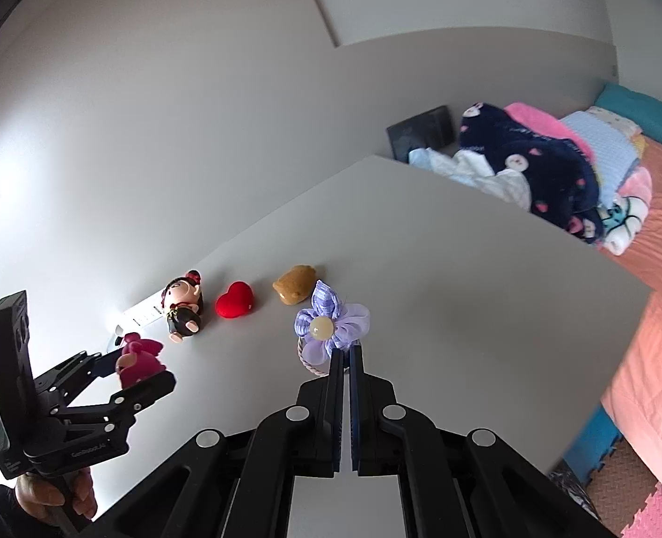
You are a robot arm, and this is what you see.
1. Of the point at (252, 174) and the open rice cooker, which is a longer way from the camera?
I can't tell, because I don't see any open rice cooker.
2. Find a purple flower clip. Give the pixel, then the depth in centimetres.
(329, 328), 12.9 cm
